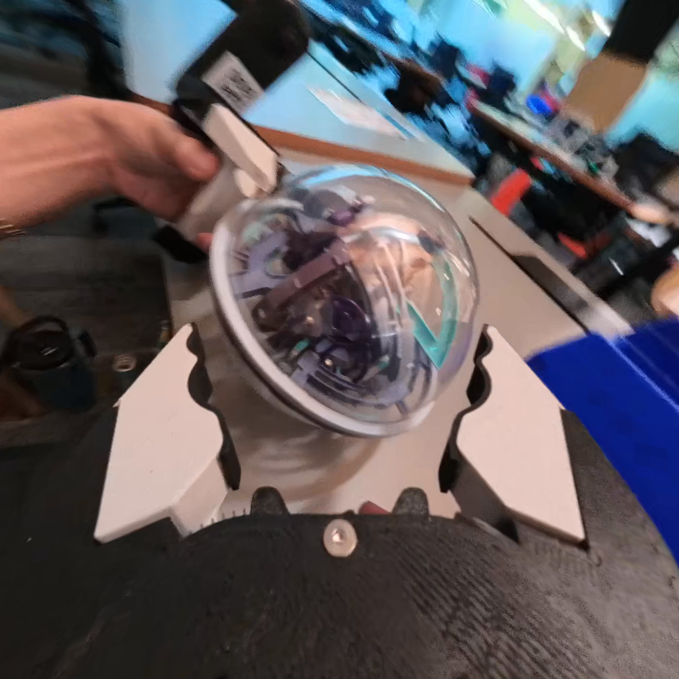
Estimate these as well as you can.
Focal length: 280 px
Tell me which of pixel x=489, y=80 and pixel x=643, y=289 is more distant from the lens. Pixel x=489, y=80
I need to know if pixel x=223, y=490 is closer than 100 millimetres to the camera. Write 1 for yes and 0 for no. 1
Distance of pixel x=489, y=223 relative to pixel x=234, y=418? In millimeters, please. 689 millimetres
Does pixel x=489, y=223 appear closer to the camera than pixel x=238, y=276 in this picture? Write 1 for yes and 0 for no. 0
